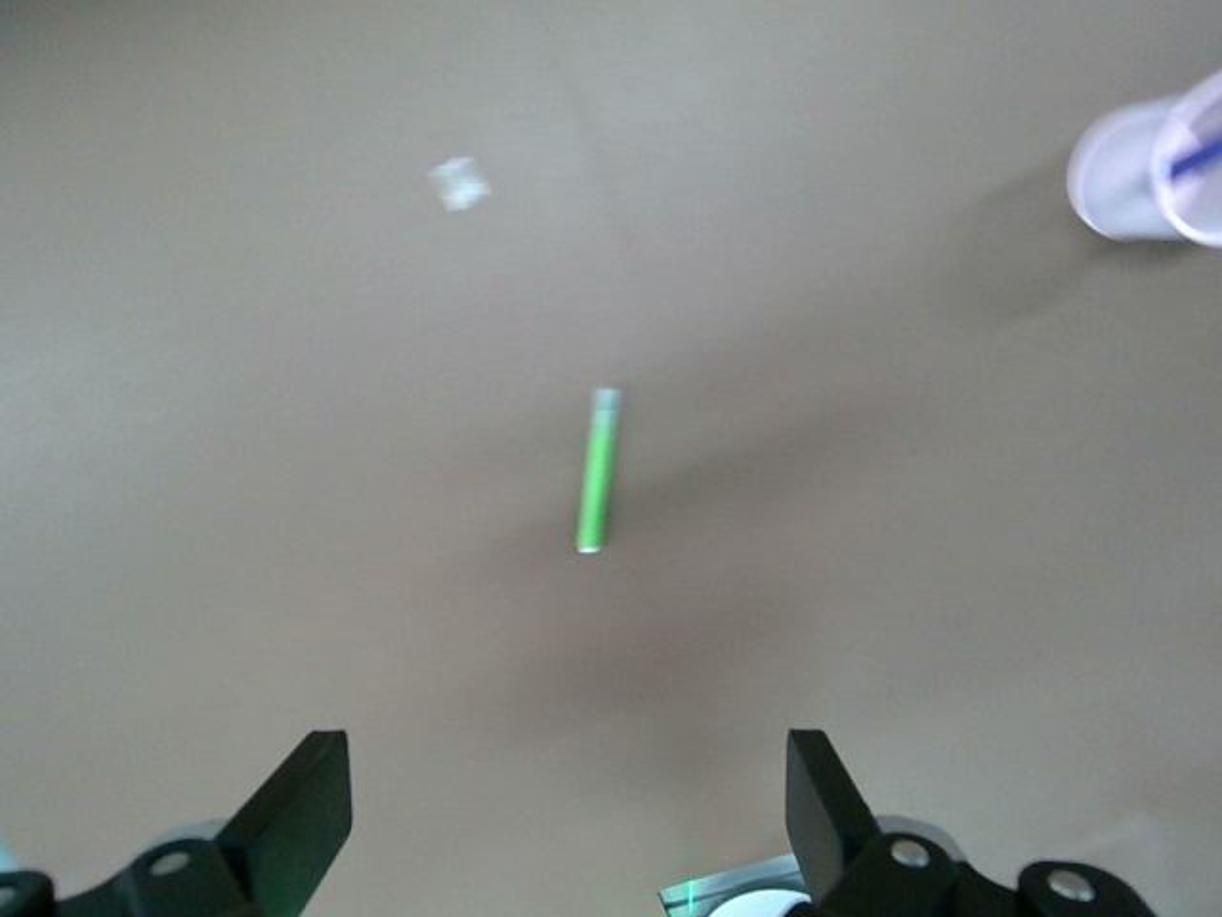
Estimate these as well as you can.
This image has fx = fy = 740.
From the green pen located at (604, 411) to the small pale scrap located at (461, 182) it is 190 mm.
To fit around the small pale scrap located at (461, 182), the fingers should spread 32 mm.
